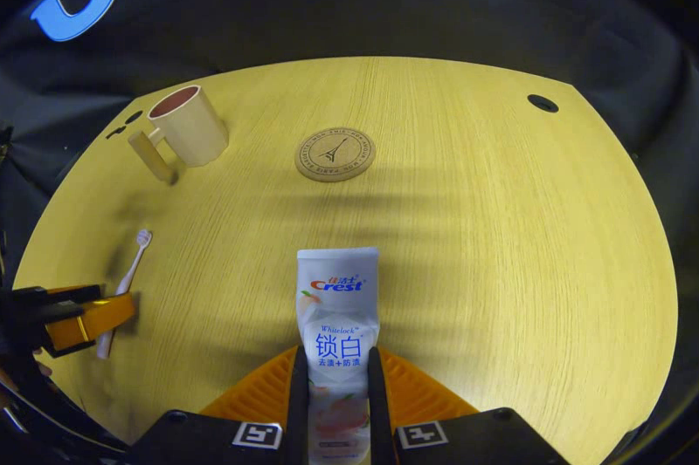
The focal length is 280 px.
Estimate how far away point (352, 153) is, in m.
0.310
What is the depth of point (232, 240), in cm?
27.4
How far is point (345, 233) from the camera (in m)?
0.257
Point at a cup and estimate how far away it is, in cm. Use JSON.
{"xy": [184, 120], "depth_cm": 28.5}
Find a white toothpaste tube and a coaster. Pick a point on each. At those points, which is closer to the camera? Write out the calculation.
White toothpaste tube: at (336, 273), depth ≈ 14.1 cm
Coaster: at (336, 151), depth ≈ 31.6 cm
Depths: 14.1 < 31.6
Closer: white toothpaste tube
